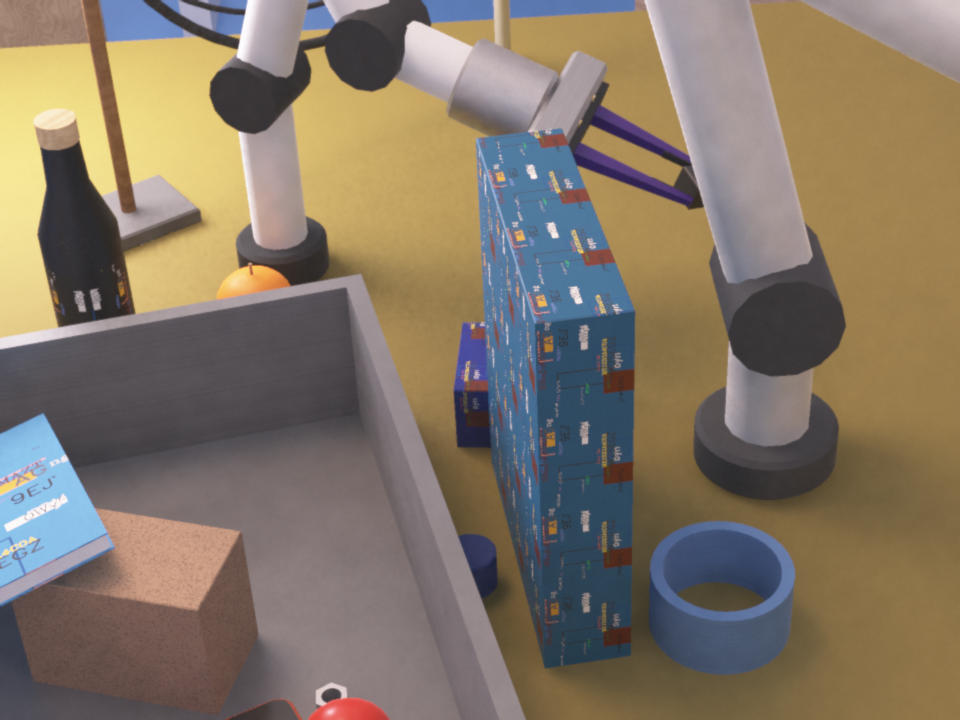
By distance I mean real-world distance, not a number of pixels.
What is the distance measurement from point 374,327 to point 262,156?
255mm

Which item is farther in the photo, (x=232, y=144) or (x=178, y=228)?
(x=232, y=144)

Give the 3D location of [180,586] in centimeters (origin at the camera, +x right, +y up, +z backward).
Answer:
(-18.2, -13.7, -107.9)

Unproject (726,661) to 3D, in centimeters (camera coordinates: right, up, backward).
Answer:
(15.6, -19.1, -112.5)

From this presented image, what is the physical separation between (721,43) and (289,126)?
0.470m

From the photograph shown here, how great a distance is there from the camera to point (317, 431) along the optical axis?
4.402 ft

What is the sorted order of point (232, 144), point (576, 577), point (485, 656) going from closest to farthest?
point (485, 656)
point (576, 577)
point (232, 144)

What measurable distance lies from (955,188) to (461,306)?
1.529ft

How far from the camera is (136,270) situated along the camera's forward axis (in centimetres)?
153.3

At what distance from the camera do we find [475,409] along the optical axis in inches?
51.20

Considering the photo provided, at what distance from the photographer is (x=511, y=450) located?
3.839 ft

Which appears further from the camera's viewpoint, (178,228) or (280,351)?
(178,228)

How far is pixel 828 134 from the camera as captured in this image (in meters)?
1.669

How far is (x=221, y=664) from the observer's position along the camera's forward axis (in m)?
1.113

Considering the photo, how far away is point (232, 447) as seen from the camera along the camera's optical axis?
1.331 meters

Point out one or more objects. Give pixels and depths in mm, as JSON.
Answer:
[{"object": "box", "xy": [559, 394], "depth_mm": 1010}]

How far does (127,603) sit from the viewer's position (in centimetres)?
107.6

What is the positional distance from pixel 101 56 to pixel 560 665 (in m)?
0.676
